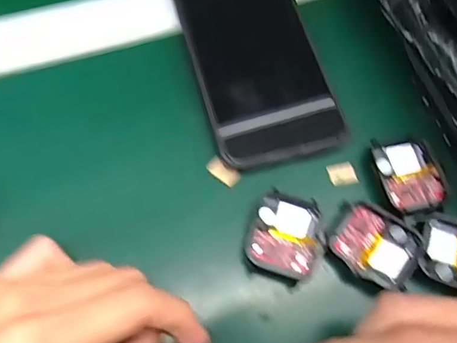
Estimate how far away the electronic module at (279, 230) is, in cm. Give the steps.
Edge pixels: (299, 198), (274, 274)
Actual size ≈ 4.3 cm
Size in pixels = √((299 - 274)² + (274 - 198)²) = 80 px
Focal length ≈ 450 px
Distance from the camera = focal length · actual size / size in pixels = 450 · 4.3 / 80 = 24.2 cm
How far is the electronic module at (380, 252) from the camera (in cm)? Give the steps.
Edge pixels: (333, 223), (417, 267)
Actual size ≈ 5.0 cm
Size in pixels = √((417 - 333)² + (267 - 223)²) = 95 px
Distance from the camera = focal length · actual size / size in pixels = 450 · 5.0 / 95 = 23.7 cm
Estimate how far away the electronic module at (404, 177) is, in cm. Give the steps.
Edge pixels: (378, 176), (444, 176)
Actual size ≈ 3.8 cm
Size in pixels = 444 - 378 = 66 px
Distance from the camera = focal length · actual size / size in pixels = 450 · 3.8 / 66 = 25.9 cm
